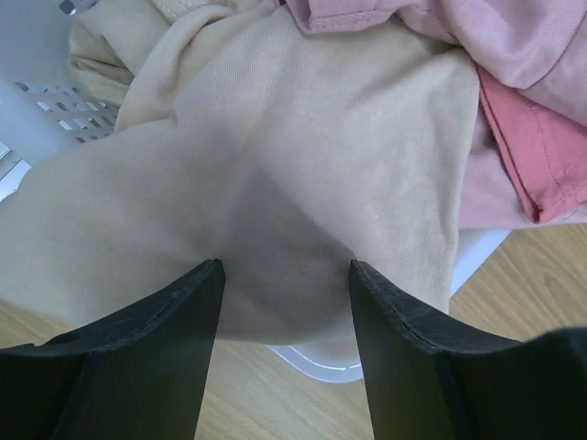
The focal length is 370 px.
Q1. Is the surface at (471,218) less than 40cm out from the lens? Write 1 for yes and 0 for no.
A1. 1

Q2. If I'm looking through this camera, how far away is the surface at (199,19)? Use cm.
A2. 15.5cm

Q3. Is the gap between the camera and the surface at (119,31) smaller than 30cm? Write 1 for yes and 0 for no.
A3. 1

